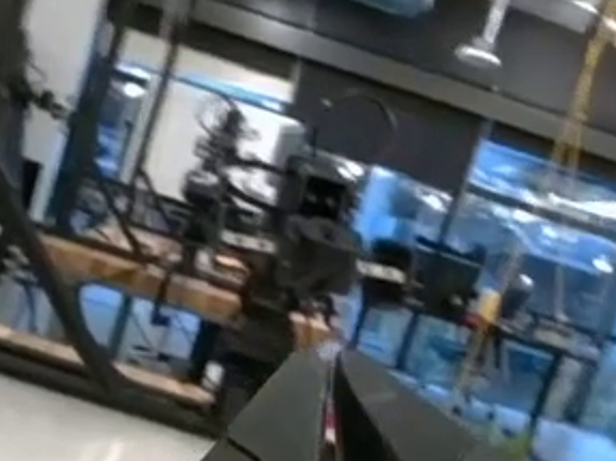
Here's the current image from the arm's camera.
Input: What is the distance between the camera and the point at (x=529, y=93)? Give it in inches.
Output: 182
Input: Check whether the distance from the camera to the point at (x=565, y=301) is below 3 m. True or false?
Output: False.
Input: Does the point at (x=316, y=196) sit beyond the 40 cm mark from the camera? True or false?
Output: True.
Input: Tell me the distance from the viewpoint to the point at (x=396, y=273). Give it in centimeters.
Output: 64
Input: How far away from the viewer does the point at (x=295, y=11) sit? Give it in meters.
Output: 4.61
